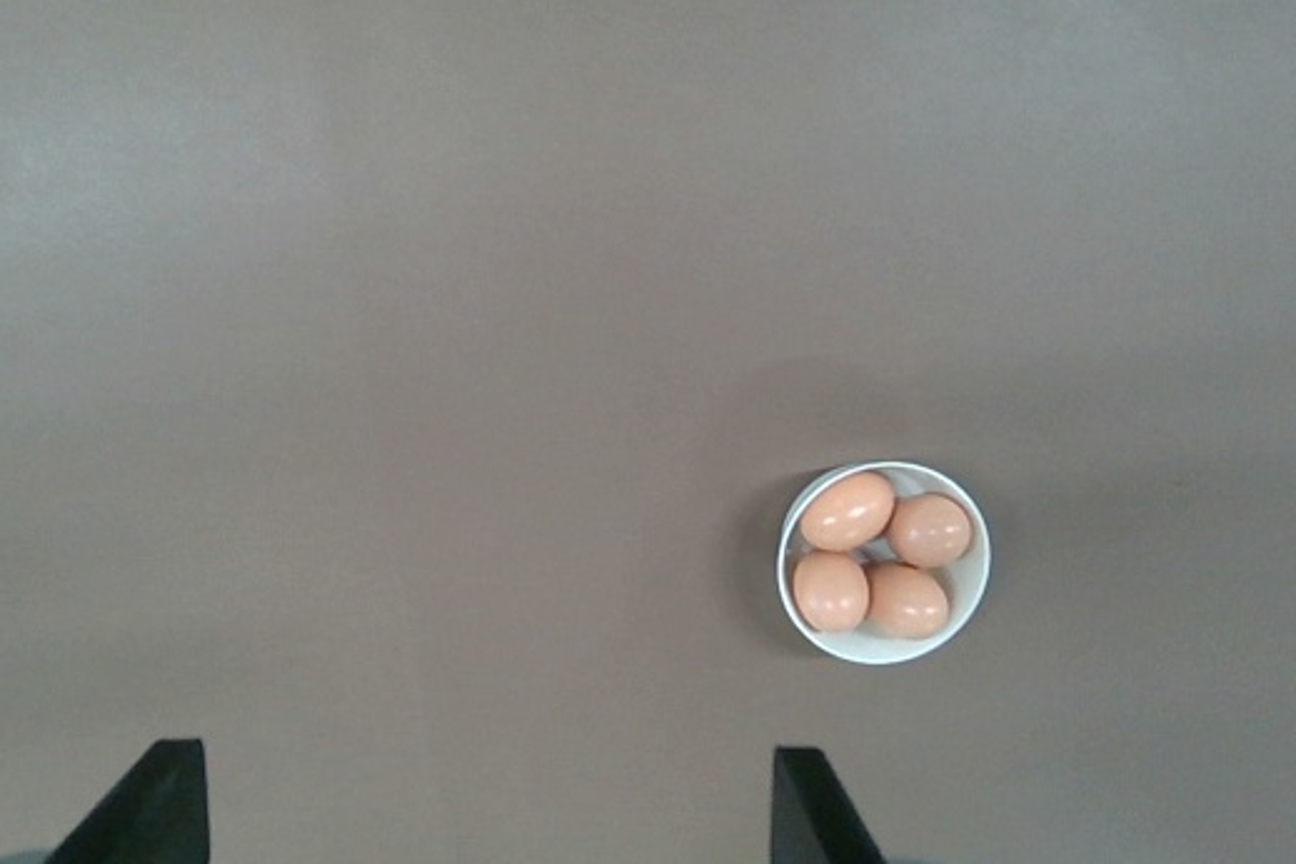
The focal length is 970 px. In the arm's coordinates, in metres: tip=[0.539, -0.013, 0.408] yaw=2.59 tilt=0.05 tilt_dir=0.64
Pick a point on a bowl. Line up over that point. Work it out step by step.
Bowl: pixel (885, 563)
Going straight down, the gripper lands at: (548, 401)
Error right in the picture ≈ 0.192 m
Error up in the picture ≈ -0.091 m
Picture right, in the arm's axes = (cos(yaw), sin(yaw)) = (cos(2.59), sin(2.59)) = (-0.852, 0.524)
Picture up, in the arm's axes = (-sin(yaw), cos(yaw)) = (-0.524, -0.852)
Move = error right × picture right + error up × picture up = 0.192 × (-0.852, 0.524) + (-0.091) × (-0.524, -0.852) = (-0.116, 0.178) m
Goal = tip + move = (0.539, -0.013) + (-0.116, 0.178) = (0.423, 0.165) m
Length of the move = √((-0.116)² + 0.178²) = 0.212 m
Lined up before moving (within 0.02 m)? 0.212 ≥ 0.02, so no
